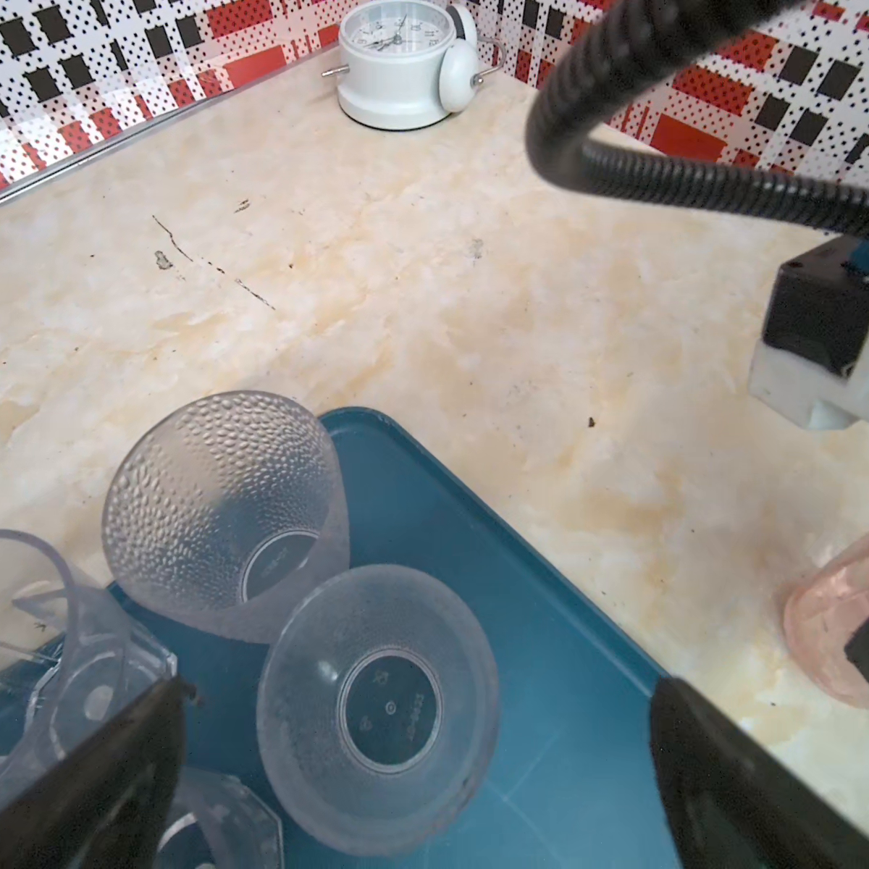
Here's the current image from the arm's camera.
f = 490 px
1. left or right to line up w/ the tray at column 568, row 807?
right
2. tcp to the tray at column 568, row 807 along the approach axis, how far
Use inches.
2.1
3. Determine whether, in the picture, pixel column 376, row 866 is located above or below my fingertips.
below
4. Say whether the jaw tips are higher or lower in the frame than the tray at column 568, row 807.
higher
